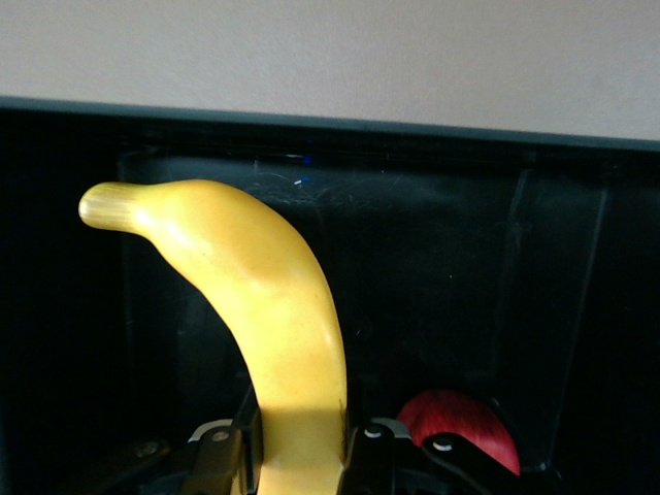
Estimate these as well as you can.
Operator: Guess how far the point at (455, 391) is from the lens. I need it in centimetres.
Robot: Around 28.0cm.
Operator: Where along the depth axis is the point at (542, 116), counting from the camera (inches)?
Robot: It's roughly 9.5in from the lens.
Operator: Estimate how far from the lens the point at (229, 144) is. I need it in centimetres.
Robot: It's 22.5cm away.
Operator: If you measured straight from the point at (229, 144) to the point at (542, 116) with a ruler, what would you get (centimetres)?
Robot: Roughly 18.8cm.
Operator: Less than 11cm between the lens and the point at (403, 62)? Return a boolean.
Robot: false
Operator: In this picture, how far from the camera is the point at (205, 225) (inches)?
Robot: About 5.0in from the camera.
